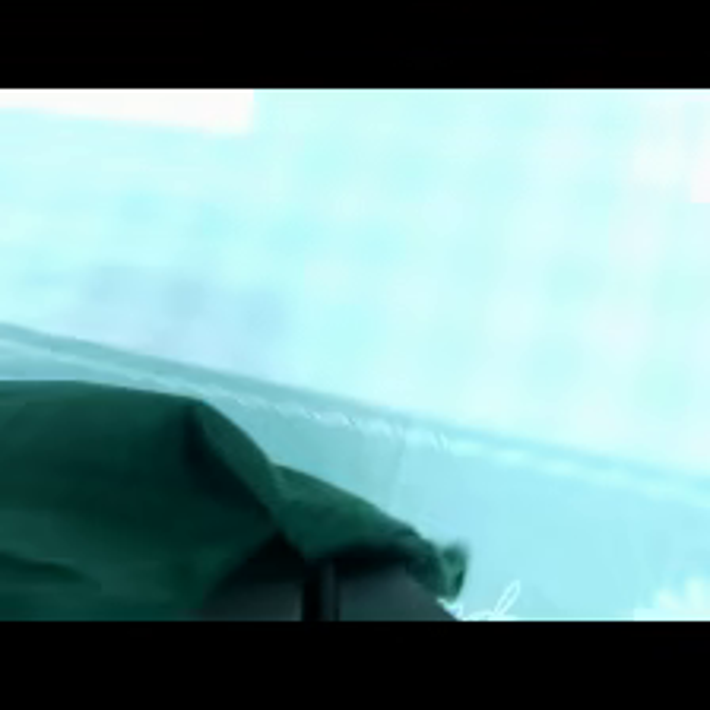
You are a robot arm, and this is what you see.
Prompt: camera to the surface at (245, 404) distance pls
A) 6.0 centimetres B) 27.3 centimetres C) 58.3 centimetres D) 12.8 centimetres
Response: C

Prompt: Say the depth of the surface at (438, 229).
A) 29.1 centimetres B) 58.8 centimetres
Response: B

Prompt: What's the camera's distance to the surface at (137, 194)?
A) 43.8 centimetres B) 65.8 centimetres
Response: B

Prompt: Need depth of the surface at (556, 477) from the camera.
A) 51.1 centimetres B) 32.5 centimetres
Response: A

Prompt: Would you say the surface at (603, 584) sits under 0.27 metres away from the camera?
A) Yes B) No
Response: B

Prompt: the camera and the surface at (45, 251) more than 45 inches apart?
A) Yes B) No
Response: B

